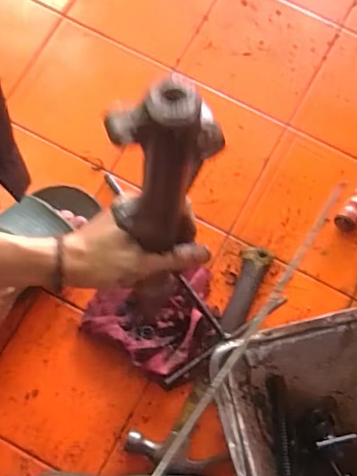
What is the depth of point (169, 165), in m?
0.32
